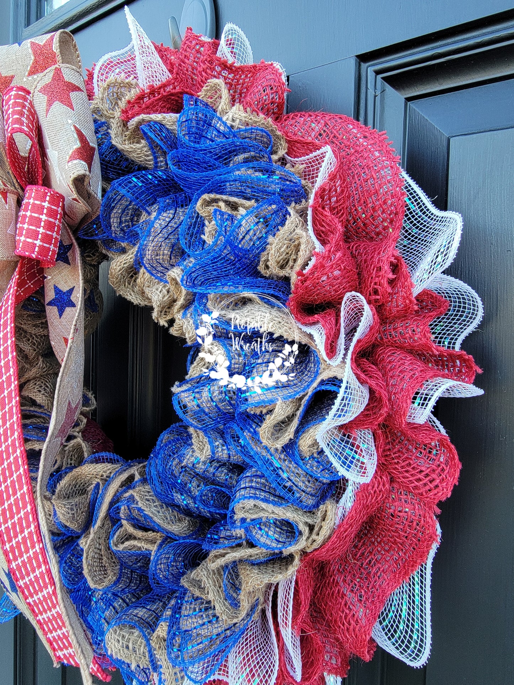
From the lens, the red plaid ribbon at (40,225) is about 20.9 in away.
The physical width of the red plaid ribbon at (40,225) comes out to 1.3 in.
